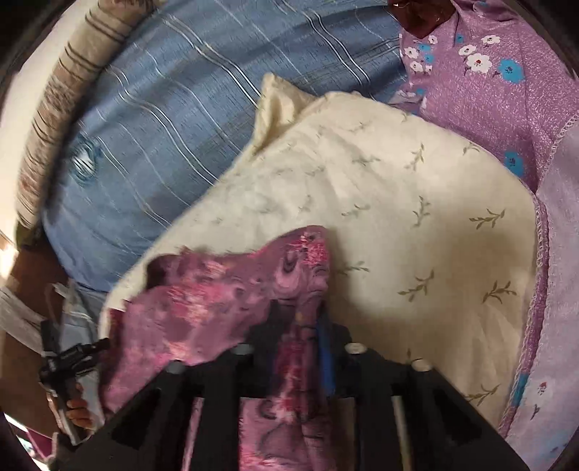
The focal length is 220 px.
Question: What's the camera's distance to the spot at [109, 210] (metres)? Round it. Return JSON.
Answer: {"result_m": 0.40}

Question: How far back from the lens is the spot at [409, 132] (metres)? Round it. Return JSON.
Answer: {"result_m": 0.16}

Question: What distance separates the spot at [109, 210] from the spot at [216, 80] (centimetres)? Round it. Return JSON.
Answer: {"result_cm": 40}

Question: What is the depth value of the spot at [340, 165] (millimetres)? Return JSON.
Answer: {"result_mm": 204}

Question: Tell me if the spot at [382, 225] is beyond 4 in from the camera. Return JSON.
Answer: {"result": true}

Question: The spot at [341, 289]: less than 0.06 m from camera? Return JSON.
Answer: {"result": false}

